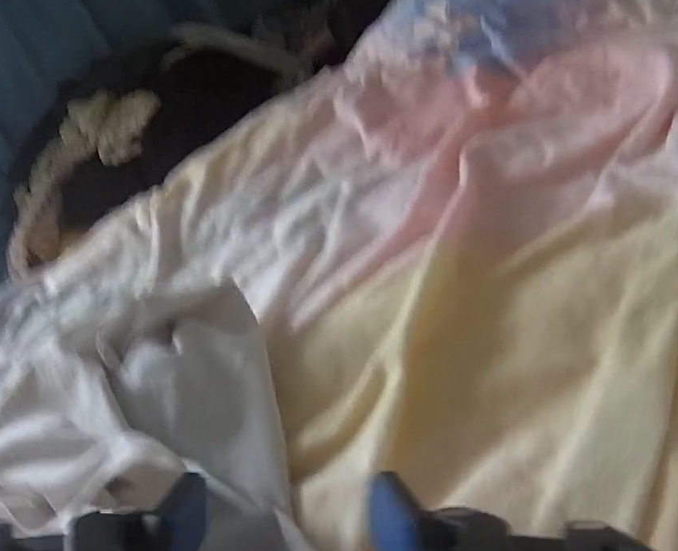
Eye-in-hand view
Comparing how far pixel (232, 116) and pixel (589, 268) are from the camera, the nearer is pixel (589, 268).
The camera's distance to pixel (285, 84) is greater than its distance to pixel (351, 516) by 1071 mm.
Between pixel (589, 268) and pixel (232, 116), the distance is 1043 mm.
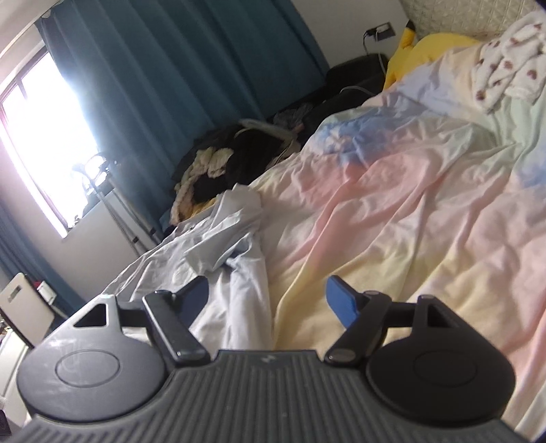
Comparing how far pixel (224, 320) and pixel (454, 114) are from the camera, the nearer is pixel (224, 320).
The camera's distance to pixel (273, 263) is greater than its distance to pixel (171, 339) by 319 mm.
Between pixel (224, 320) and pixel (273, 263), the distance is 114 mm.
